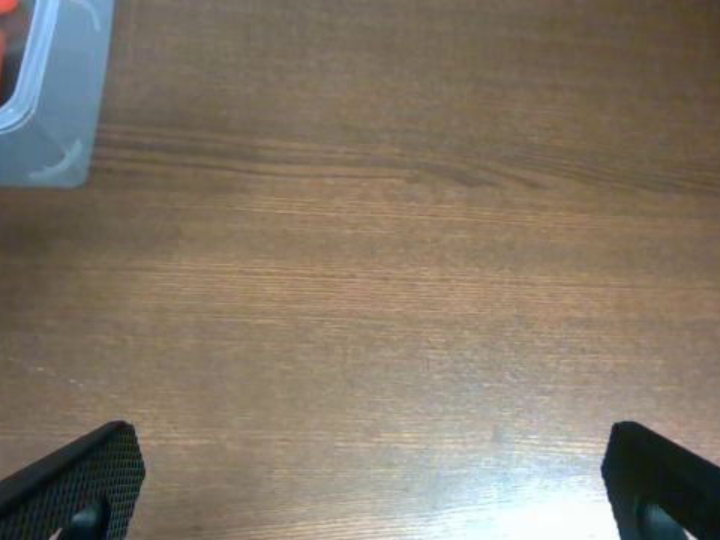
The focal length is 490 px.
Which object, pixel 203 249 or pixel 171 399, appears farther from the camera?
pixel 203 249

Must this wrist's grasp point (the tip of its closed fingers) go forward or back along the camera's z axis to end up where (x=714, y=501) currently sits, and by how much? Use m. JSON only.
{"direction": "back", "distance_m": 0.030}

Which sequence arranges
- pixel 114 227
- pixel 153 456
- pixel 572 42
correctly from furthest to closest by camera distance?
1. pixel 572 42
2. pixel 114 227
3. pixel 153 456

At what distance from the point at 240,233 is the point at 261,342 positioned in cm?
7.6

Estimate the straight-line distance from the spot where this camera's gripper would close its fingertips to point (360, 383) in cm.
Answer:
22.6

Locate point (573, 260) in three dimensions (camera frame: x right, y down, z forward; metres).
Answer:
(0.158, -0.007, 0.357)

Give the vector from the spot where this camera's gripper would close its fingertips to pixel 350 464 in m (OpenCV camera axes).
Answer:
(-0.007, 0.087, 0.209)

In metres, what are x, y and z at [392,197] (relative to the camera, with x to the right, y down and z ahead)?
(0.023, -0.053, 0.352)

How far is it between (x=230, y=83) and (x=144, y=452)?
0.849 ft

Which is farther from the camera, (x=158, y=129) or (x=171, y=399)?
(x=158, y=129)

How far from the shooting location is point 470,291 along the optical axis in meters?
0.34

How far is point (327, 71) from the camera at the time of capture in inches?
14.66

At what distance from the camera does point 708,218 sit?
1.247ft

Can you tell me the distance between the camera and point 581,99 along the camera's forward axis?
394 millimetres

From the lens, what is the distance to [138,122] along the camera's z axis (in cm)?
34.4

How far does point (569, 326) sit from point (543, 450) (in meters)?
0.09

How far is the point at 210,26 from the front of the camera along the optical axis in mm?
371

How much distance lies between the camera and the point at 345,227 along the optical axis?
0.34 meters

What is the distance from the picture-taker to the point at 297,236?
33.7 centimetres

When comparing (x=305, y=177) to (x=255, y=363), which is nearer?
(x=255, y=363)

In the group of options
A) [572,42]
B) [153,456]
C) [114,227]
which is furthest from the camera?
[572,42]

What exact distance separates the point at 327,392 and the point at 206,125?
0.21 m

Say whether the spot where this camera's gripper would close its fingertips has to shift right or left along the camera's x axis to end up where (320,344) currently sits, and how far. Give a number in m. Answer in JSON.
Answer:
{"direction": "left", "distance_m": 0.027}

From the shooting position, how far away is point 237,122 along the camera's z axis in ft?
1.16

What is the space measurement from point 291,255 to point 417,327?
99 mm

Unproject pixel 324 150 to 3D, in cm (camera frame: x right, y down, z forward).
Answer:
(-2.6, -8.7, 35.5)

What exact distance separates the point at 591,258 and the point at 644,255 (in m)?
0.04
